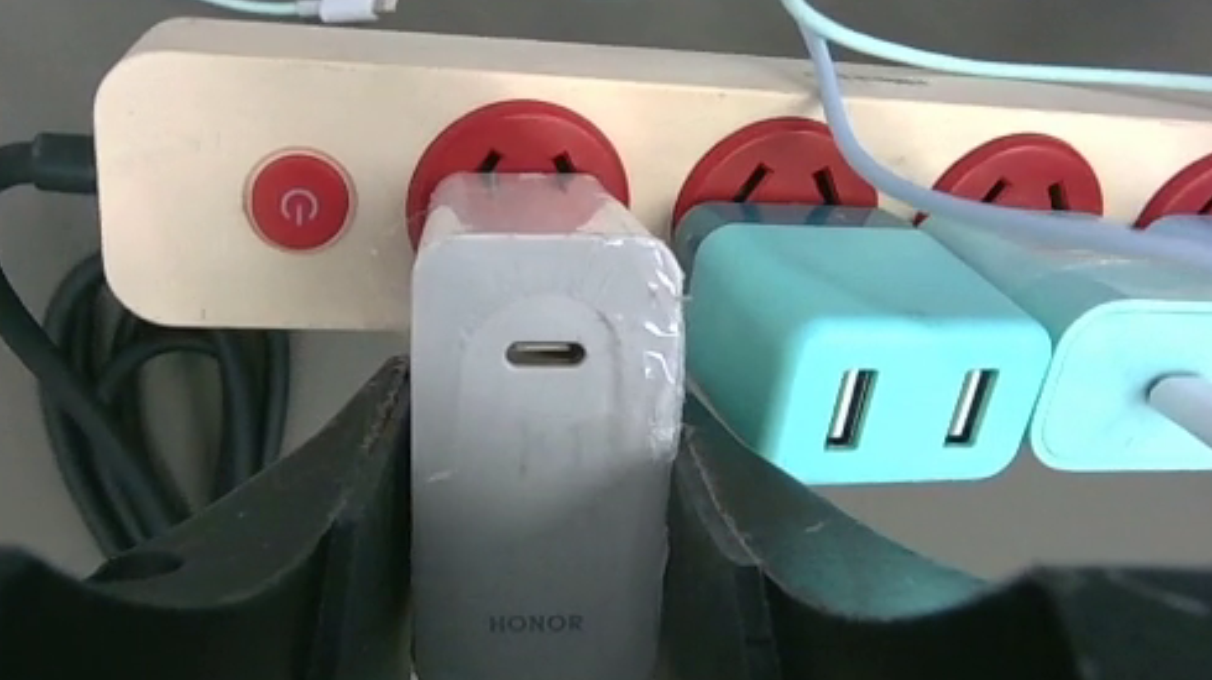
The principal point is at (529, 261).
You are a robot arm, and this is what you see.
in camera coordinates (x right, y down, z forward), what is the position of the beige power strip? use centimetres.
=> (-3.0, -2.3, 14.7)
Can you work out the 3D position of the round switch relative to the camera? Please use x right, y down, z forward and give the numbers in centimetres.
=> (-3.5, -1.1, 15.0)
